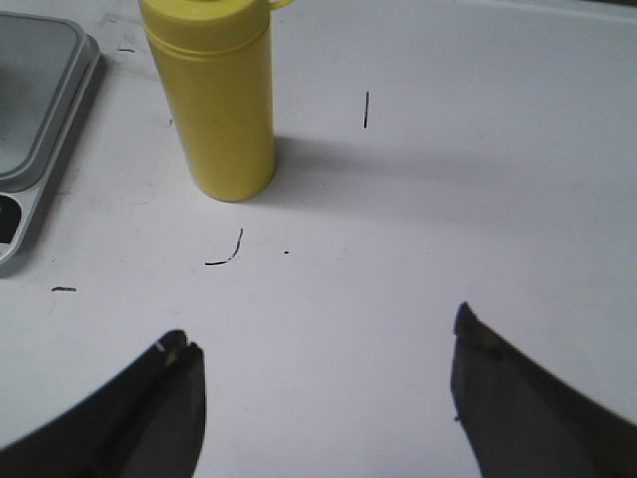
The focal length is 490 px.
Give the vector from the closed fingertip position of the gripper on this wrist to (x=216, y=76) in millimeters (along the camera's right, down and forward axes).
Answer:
(-52, -108, 130)

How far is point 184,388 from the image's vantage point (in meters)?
0.102

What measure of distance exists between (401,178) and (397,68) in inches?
4.46

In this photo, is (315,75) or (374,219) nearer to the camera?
(374,219)

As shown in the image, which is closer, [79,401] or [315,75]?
[79,401]

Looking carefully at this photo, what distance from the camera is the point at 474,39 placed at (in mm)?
452

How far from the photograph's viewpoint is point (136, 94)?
0.400m

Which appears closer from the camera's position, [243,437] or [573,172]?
[243,437]

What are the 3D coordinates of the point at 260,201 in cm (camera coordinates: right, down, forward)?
(-4.1, -1.9, 36.4)

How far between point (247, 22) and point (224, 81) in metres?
0.033

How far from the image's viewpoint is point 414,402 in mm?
307

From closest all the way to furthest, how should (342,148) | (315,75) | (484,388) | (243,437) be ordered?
(484,388)
(243,437)
(342,148)
(315,75)

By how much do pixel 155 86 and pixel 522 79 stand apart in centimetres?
31.4

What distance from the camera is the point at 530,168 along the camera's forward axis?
39.1 cm

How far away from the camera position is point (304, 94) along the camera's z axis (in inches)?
16.23

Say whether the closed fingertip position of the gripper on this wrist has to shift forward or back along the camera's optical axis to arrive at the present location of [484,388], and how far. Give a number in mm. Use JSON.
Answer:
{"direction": "back", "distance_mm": 21}

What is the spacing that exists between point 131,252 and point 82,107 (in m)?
0.135

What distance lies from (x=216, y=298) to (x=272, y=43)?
23.7cm

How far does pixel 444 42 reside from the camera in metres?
0.448

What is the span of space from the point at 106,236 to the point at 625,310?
0.364m

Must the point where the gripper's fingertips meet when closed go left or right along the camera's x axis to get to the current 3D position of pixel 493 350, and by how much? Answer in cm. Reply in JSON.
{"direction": "right", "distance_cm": 3.1}

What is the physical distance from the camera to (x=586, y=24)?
0.468m

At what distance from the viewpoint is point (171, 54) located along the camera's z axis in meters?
0.236

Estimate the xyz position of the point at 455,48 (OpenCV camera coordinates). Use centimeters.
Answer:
(12.6, -16.2, 44.5)

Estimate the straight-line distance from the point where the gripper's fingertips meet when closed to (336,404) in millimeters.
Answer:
203

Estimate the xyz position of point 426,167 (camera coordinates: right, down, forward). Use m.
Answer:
(0.087, -0.047, 0.387)

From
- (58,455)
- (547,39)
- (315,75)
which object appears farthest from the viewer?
(547,39)
